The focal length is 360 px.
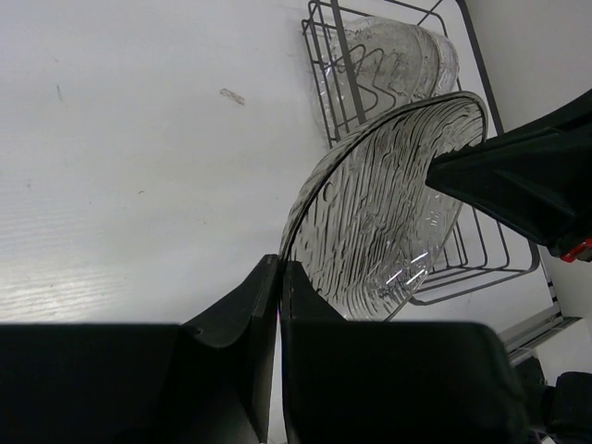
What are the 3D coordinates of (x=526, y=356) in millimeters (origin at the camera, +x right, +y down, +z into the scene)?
(371, 211, 578)

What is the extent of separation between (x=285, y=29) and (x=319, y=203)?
1.385 feet

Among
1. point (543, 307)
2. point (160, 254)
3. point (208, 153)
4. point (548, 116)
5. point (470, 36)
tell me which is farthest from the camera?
point (470, 36)

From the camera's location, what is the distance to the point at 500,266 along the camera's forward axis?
596 mm

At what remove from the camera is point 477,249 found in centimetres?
58.1

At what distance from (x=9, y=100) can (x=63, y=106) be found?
1.55 inches

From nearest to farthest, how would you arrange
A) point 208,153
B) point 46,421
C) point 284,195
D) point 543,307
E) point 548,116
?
point 46,421
point 548,116
point 208,153
point 284,195
point 543,307

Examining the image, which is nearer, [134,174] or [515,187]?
[515,187]

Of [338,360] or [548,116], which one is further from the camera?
[548,116]

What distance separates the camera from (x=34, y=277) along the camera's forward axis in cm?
29.6

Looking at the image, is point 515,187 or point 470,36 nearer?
point 515,187

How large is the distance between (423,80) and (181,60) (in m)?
0.27

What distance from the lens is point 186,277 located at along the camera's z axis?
35.4 centimetres

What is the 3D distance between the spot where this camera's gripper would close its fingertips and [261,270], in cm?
2.4

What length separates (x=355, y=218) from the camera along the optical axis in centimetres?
17.8

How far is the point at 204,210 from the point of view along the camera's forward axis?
378 millimetres

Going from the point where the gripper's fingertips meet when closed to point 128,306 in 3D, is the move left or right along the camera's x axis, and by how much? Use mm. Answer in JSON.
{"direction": "left", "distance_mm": 144}

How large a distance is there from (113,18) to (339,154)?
1.181 ft

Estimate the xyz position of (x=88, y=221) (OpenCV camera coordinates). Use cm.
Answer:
(-18.6, -0.3, 32.3)

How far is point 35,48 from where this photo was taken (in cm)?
33.3

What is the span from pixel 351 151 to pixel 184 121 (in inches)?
11.39

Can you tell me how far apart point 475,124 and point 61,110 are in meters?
0.35

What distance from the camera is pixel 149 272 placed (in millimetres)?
339

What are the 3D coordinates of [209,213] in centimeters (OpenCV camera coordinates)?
(-9.0, -1.3, 38.0)

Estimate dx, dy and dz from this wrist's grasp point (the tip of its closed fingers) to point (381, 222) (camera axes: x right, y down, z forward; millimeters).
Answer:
(52, -18, 47)

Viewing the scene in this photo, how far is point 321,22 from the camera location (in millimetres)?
519

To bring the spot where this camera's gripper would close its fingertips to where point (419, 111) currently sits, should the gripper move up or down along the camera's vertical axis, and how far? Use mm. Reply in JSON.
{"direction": "up", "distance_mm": 69}
